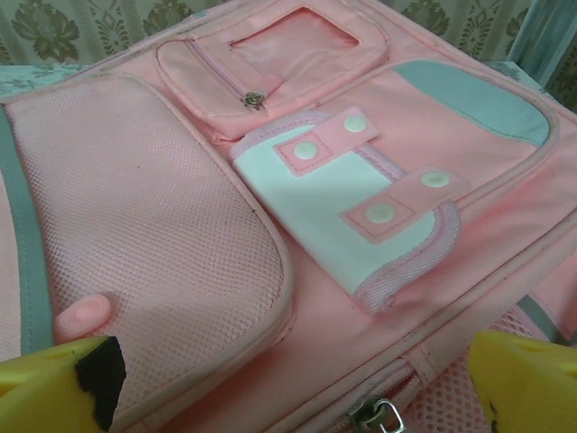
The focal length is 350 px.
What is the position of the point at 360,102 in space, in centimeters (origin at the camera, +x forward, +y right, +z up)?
(21.8, 4.3, 7.1)

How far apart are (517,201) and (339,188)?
0.296 ft

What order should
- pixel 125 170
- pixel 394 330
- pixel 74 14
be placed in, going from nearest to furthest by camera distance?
1. pixel 394 330
2. pixel 125 170
3. pixel 74 14

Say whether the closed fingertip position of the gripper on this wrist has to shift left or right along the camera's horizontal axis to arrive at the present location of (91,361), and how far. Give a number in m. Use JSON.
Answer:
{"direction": "left", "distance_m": 0.047}

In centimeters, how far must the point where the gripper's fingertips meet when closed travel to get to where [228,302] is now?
4.5

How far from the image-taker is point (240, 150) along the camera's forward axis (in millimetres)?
196

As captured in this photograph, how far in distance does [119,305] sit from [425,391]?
118 mm

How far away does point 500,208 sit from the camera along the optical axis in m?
0.17

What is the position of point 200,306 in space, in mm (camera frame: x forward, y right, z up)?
(132, -34, -34)

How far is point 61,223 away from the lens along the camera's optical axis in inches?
6.10

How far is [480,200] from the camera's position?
0.533ft

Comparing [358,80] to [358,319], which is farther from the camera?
[358,80]

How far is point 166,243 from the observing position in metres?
0.15

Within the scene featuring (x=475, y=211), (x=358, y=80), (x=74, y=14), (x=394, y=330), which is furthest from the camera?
(x=74, y=14)

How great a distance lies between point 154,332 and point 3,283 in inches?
2.55

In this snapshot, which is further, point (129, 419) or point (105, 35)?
point (105, 35)

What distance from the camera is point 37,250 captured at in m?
0.14

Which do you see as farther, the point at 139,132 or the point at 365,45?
the point at 365,45

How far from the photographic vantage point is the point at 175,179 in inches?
7.16

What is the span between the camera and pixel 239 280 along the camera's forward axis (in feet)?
0.45

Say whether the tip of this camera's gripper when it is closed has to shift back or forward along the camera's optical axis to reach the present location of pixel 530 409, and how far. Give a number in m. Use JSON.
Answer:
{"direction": "back", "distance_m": 0.022}

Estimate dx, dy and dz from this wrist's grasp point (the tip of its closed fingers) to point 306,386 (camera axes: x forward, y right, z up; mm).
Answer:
(29, 4, -24)

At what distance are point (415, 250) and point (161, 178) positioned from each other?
12.9 centimetres

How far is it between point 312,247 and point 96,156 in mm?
126

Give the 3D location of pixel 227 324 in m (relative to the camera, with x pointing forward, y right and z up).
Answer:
(0.125, -0.023, -0.038)

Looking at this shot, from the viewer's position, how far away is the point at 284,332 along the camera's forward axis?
13.8cm
